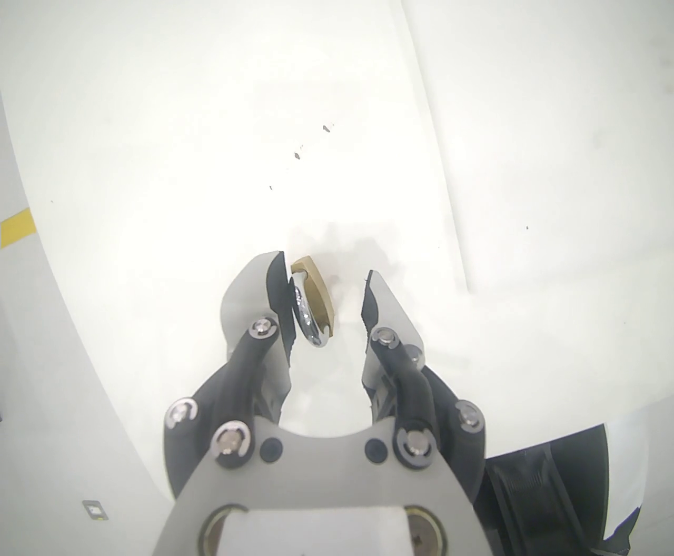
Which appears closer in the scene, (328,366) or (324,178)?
(324,178)

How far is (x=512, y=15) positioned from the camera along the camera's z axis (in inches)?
5.14

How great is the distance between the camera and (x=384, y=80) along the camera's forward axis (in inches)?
5.68

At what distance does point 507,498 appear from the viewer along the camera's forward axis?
0.526 metres

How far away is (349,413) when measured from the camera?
19.0cm

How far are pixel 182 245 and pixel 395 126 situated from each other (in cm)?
16.0

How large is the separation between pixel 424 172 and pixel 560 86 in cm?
9.6

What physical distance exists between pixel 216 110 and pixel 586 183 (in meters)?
0.235

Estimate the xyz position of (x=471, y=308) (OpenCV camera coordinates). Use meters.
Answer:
(0.095, 0.020, 0.164)

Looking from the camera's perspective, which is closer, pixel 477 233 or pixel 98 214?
pixel 477 233

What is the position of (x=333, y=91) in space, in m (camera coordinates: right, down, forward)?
(0.004, -0.112, 0.148)

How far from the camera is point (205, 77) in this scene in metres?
0.153

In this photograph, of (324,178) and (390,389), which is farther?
(324,178)

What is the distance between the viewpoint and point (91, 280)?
0.185m

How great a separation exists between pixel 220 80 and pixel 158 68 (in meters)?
0.045

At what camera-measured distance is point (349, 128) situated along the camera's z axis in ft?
0.495

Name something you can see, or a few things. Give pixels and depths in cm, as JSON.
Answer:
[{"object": "lock", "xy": [316, 287], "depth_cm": 13.8}]

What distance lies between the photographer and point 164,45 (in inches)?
5.93
